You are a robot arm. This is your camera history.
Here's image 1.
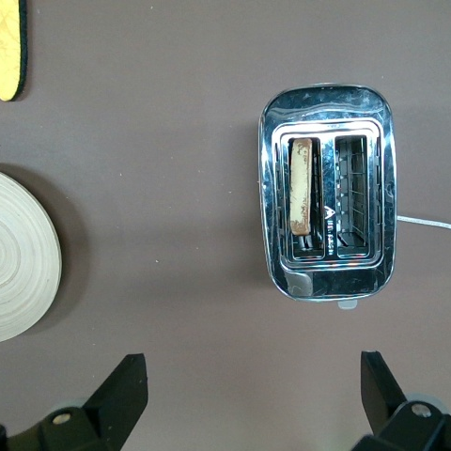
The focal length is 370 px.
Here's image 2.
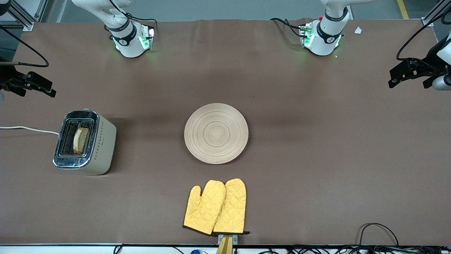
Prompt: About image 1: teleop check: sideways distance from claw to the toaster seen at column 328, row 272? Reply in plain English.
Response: Roughly 7.1 cm right for the toaster seen at column 328, row 272.

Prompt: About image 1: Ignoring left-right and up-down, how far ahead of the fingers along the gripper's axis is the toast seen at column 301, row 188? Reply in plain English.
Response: Roughly 22.1 cm.

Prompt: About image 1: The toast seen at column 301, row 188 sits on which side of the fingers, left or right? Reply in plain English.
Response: The answer is right.

